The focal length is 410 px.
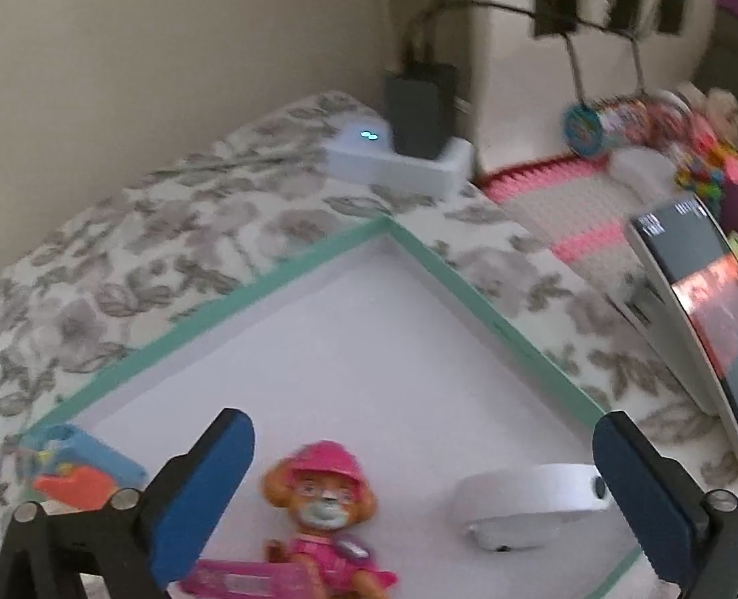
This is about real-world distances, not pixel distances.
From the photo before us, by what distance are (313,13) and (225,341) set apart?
40.4 centimetres

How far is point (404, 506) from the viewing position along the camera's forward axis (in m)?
0.166

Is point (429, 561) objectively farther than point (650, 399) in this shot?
No

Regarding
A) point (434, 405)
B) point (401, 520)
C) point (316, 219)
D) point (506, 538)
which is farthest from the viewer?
point (316, 219)

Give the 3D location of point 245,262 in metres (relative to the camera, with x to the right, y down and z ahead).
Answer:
(-0.088, -0.026, 0.284)

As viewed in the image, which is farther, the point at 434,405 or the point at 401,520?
the point at 434,405

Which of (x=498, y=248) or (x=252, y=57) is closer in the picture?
(x=498, y=248)

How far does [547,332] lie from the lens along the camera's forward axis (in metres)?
0.211

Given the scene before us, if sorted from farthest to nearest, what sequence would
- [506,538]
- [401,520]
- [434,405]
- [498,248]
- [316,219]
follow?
[316,219]
[498,248]
[434,405]
[401,520]
[506,538]

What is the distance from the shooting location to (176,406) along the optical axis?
0.215 metres

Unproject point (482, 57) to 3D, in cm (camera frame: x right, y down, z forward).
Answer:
(7.5, -17.0, 24.5)

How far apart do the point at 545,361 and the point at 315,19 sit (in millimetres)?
463

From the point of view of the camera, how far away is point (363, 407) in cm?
20.1

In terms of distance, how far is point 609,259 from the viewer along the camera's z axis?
9.90 inches

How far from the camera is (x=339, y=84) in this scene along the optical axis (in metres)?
0.486

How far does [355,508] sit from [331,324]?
0.363ft

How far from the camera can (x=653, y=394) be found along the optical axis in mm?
176

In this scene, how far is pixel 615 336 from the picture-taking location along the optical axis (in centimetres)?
20.2

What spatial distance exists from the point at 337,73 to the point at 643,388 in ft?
1.599

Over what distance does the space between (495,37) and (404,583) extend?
0.321 metres

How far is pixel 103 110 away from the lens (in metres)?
0.361

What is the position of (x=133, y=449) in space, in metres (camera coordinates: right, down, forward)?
(-0.139, 0.086, 0.200)

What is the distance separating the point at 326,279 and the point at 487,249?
10.5cm
